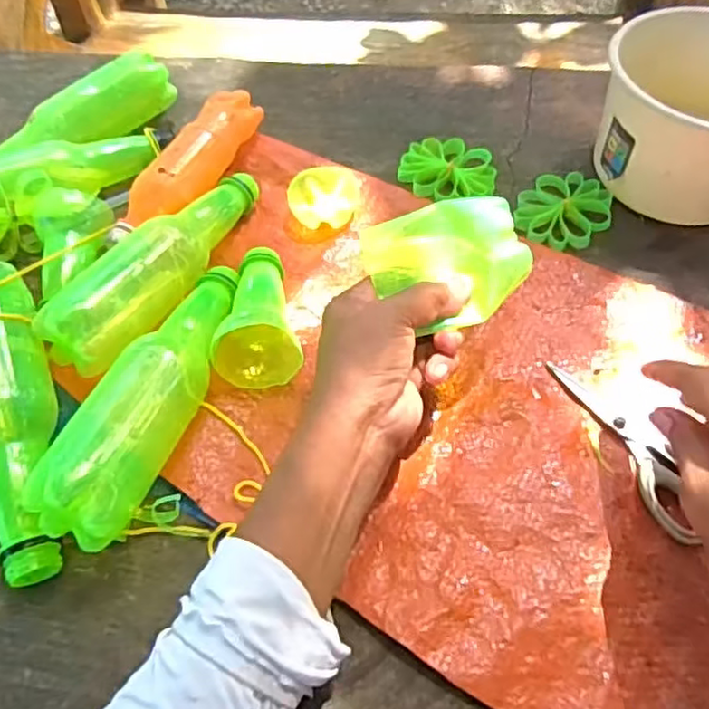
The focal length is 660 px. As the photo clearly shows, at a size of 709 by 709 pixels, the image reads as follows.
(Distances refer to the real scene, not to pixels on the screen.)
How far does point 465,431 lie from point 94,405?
0.700ft

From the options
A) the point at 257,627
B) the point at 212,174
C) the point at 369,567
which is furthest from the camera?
the point at 212,174

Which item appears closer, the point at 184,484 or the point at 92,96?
the point at 184,484

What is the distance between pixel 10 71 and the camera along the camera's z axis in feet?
2.117

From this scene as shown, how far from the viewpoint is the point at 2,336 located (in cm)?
41.2

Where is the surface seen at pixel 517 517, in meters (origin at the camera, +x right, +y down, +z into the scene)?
(0.091, 0.089, 0.376)

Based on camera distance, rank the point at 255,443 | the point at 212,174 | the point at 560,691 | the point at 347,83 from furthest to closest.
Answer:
the point at 347,83
the point at 212,174
the point at 255,443
the point at 560,691

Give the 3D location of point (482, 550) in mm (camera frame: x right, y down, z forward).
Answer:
(69, 105, 368)

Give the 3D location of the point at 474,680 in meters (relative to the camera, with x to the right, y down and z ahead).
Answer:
(0.059, 0.156, 0.337)

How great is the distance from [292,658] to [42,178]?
374mm

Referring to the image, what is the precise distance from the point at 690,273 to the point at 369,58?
838mm

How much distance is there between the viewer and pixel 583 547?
367 mm

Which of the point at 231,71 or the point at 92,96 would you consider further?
the point at 231,71

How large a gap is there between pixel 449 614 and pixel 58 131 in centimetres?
47.1

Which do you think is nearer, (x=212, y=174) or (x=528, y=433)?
(x=528, y=433)

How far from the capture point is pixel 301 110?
59.3cm

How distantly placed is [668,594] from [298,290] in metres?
0.286

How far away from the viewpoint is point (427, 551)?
0.369m

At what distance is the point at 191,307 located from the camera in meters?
0.441

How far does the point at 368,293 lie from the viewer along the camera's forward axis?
1.252 feet

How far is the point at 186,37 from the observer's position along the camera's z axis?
1.194m

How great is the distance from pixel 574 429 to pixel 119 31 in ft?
3.962

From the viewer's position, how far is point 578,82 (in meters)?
0.601
